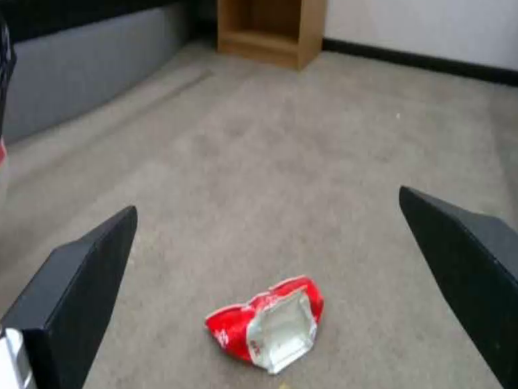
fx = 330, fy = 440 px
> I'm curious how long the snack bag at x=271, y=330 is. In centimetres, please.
14.5
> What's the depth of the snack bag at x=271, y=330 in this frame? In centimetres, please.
44.3
